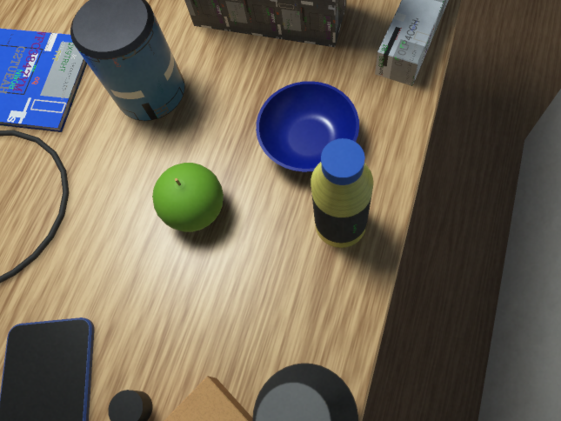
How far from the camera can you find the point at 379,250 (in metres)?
0.467

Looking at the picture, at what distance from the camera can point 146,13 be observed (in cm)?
44.9

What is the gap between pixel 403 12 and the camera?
1.680ft

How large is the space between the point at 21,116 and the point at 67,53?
8.7cm

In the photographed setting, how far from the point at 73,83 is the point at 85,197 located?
0.132 metres

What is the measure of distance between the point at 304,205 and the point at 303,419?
29.4 centimetres

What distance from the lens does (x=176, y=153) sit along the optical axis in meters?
0.522

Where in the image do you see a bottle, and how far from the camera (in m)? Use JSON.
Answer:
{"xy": [305, 415], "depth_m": 0.209}

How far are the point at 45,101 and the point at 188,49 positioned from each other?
6.28 inches

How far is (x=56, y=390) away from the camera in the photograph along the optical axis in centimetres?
44.3

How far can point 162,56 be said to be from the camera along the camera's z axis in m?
0.477

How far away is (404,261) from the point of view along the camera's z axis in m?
1.242

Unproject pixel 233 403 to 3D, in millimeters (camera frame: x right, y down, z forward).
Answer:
(-36, 149, 405)

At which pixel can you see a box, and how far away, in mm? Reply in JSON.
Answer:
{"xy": [421, 10], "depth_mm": 511}

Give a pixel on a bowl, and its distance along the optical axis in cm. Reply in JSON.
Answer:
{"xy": [304, 123], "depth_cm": 51.6}

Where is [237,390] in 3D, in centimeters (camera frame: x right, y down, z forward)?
(-3.6, 15.0, 43.6)

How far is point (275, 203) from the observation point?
49.2 cm
